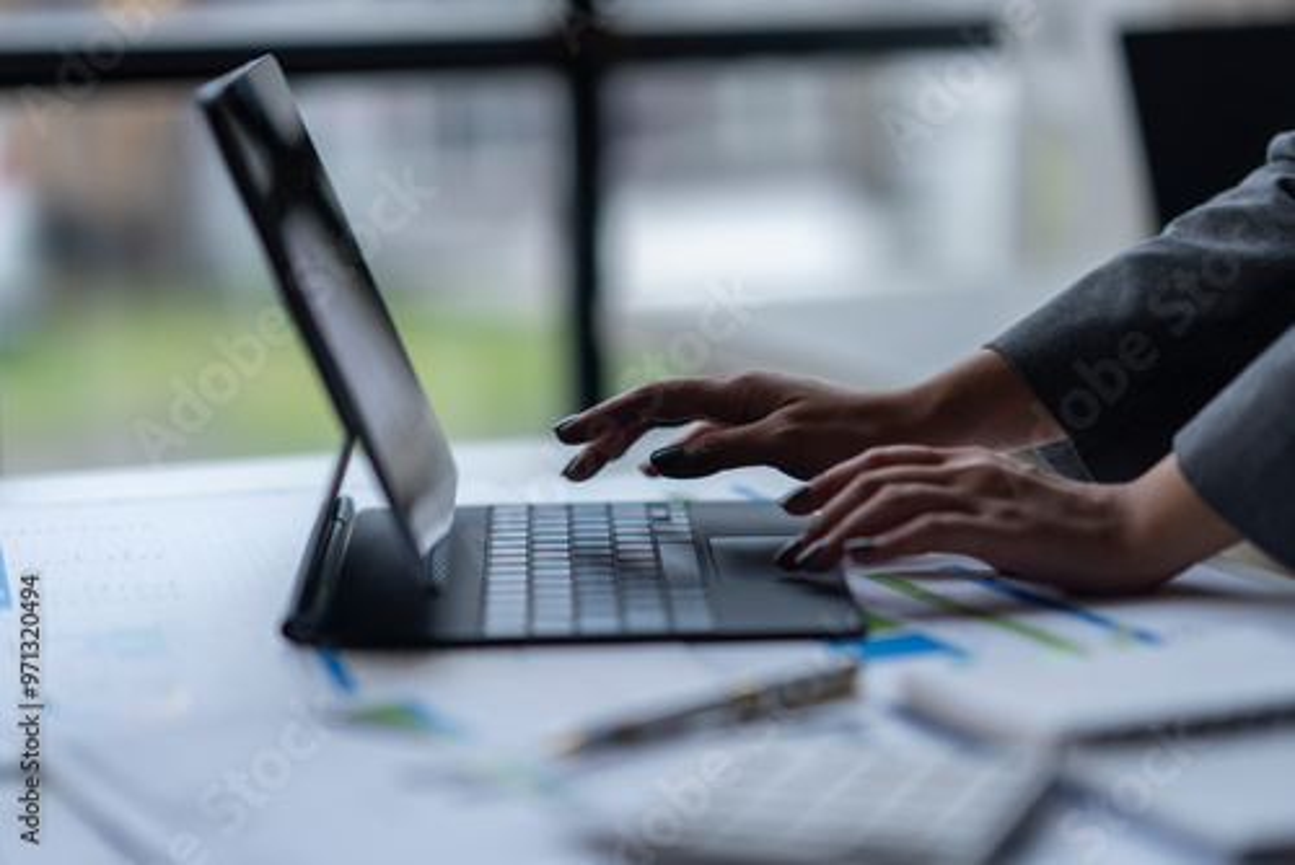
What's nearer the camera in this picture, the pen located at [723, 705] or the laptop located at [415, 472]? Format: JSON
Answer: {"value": "pen"}
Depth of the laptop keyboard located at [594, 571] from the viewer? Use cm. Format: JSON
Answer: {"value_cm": 106.8}
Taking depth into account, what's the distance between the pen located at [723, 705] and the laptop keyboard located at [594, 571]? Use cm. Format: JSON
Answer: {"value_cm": 19.0}
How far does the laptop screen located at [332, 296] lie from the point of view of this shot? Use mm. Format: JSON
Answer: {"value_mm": 997}
